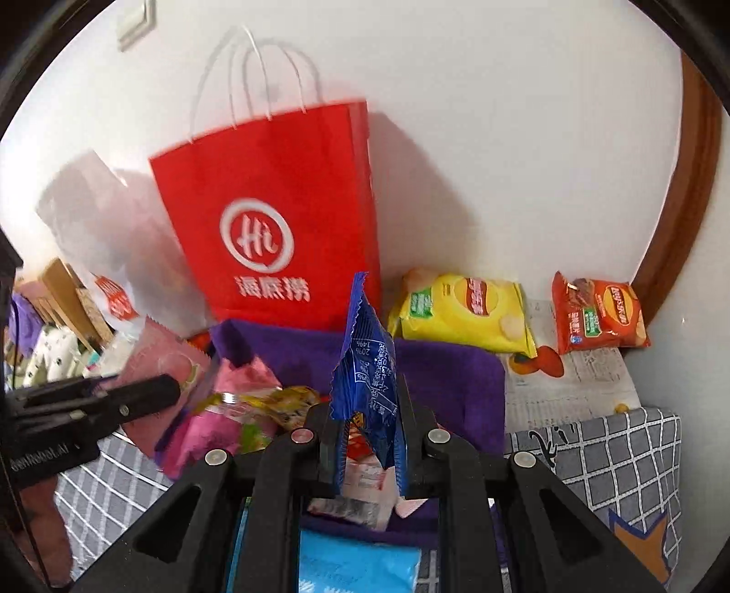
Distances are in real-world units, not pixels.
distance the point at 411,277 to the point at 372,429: 31cm
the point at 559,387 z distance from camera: 28cm
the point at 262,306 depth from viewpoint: 33cm
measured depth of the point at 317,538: 15cm
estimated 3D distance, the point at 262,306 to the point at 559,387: 38cm
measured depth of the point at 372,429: 8cm
